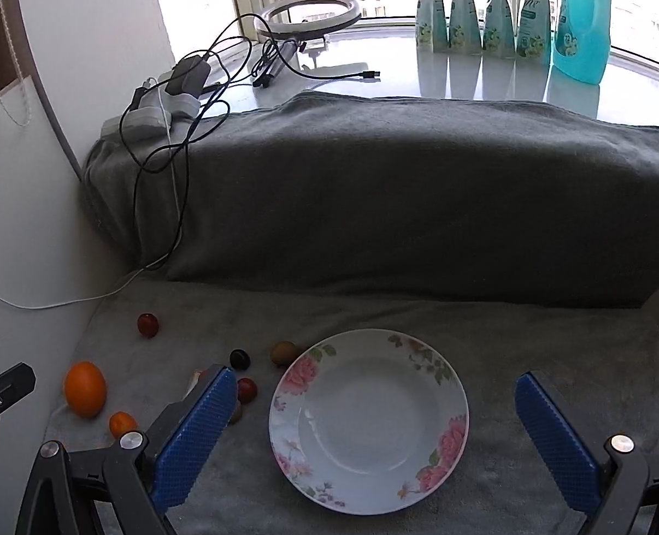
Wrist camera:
Q1. Say which is more distant from the camera: the teal pouches seen at (533, 21) or point (333, 513).
A1. the teal pouches seen at (533, 21)

Q2. Where along the depth axis is point (425, 210), counting from the camera?
A2. 30.5 cm

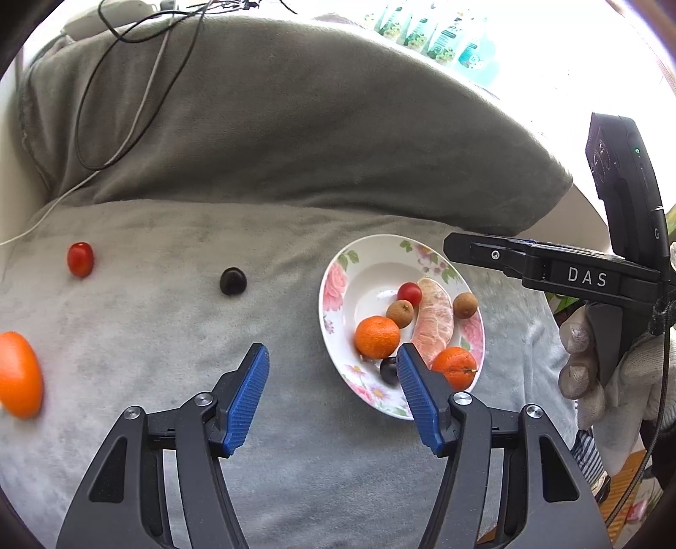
Q3. Say which is more distant from the camera: point (183, 325) or the flowered plate seen at (338, 269).
A3. the flowered plate seen at (338, 269)

Q4. Where along the depth axis is the dark grape seen at (233, 281), counting from the camera?
A4. 20.2 cm

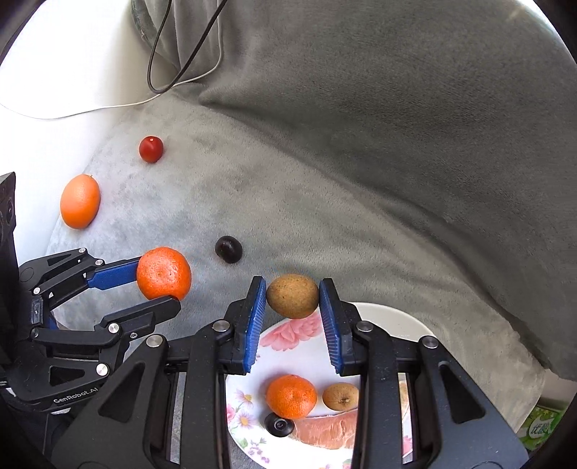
Q5. Say which is more distant from the camera: the flowered plate seen at (397, 318) or the cherry tomato seen at (150, 149).
A5. the cherry tomato

Q6. Where along the depth axis is point (257, 265), counting from the camera?
A6. 18.1 cm

